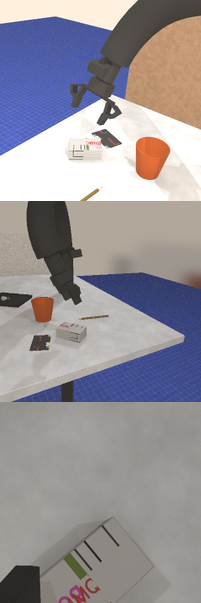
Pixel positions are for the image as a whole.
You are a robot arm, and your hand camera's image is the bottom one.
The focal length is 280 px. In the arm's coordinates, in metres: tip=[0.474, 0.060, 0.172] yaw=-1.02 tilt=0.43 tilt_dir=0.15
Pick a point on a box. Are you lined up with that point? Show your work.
Box: at (96, 568)
Spot straight below the gripper: (92, 572)
Error right in the picture ≈ 0.003 m
Error up in the picture ≈ 0.003 m
Picture right, in the arm's axes = (cos(yaw), sin(yaw)) = (cos(-1.02), sin(-1.02)) = (0.523, -0.852)
Picture up, in the arm's axes = (-sin(yaw), cos(yaw)) = (0.852, 0.523)
Move = error right × picture right + error up × picture up = 0.003 × (0.523, -0.852) + 0.003 × (0.852, 0.523) = (0.004, -0.001) m
Goal = tip + move = (0.474, 0.060) + (0.004, -0.001) = (0.478, 0.059) m
Length of the move = √(0.004² + (-0.001)²) = 0.004 m
Lined up (within 0.02 m)? 0.004 < 0.02, so yes
